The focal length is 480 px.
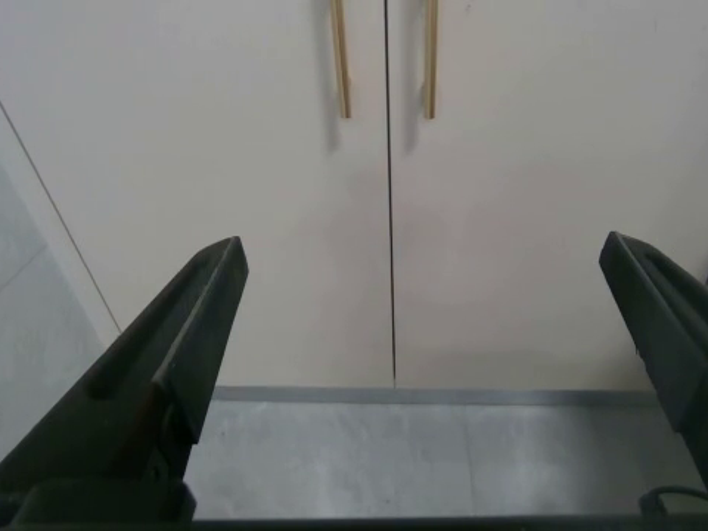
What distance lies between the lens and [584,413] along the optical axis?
81.5cm

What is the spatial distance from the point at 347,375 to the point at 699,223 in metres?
0.522

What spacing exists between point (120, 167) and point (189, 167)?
0.079 m

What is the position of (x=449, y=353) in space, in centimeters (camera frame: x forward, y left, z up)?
(70.5, -14.2, -13.1)

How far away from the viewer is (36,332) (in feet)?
2.054

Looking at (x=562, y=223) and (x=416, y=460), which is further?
(x=416, y=460)

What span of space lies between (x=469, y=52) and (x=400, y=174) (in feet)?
0.472

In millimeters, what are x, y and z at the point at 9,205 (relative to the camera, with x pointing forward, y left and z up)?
(585, 399, 69)

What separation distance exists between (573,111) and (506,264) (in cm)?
20.1

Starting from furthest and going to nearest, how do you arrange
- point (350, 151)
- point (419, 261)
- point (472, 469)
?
1. point (472, 469)
2. point (419, 261)
3. point (350, 151)

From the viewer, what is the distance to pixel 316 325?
2.265ft

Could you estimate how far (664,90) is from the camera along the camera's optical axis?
445mm

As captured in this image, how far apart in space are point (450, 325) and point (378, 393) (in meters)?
0.244

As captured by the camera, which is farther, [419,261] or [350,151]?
[419,261]

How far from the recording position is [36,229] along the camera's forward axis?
0.622m

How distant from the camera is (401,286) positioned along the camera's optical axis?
0.632 metres

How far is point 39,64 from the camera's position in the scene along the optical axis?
497mm

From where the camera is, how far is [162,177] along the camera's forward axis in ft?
1.845

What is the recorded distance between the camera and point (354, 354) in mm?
724

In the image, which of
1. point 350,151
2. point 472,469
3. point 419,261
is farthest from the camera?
point 472,469

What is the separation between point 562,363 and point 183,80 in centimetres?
62.3

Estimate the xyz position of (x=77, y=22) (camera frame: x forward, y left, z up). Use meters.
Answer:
(0.468, 0.257, 0.227)

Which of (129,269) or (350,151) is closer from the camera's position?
(350,151)
